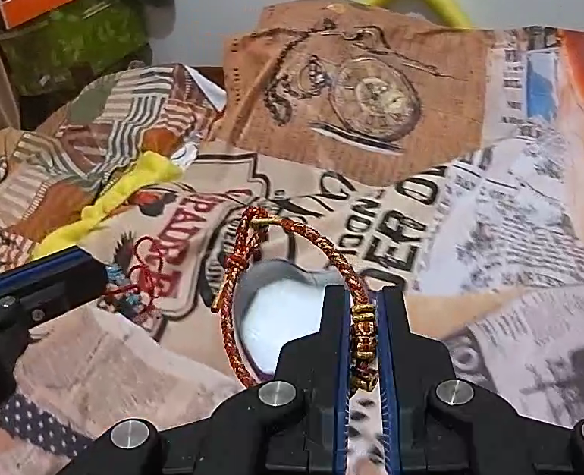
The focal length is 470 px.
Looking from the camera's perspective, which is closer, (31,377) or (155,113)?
(31,377)

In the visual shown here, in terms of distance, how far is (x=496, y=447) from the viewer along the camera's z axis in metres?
0.065

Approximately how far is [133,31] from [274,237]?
60.24 inches

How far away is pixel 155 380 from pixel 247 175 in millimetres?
321

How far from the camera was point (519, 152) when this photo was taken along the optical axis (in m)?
0.426

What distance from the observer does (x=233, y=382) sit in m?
0.320

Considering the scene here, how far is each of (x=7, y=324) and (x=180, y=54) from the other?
177.2 centimetres

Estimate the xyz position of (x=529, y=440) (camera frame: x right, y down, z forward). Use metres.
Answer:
(0.041, 0.037, 0.070)

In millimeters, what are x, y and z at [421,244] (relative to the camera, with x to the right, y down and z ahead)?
(105, 7, 372)

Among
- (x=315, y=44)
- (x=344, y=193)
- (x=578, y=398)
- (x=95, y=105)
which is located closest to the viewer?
(x=578, y=398)

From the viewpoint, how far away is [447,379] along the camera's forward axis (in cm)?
8.7

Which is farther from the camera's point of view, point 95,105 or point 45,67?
point 45,67

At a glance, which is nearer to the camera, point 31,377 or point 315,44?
point 31,377

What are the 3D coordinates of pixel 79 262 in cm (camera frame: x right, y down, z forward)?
(-9.0, 1.2, 18.5)

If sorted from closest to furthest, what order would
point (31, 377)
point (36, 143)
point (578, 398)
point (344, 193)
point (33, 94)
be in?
point (578, 398) < point (31, 377) < point (344, 193) < point (36, 143) < point (33, 94)

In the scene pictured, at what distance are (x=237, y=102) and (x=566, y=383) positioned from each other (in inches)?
21.60

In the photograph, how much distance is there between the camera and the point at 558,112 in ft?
1.795

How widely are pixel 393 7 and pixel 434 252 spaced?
1142 millimetres

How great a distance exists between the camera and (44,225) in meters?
0.738

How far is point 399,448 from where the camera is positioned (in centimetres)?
7.4

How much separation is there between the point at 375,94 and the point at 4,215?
69.4 cm

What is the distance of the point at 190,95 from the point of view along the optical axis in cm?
99.9

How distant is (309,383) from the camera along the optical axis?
0.090 m
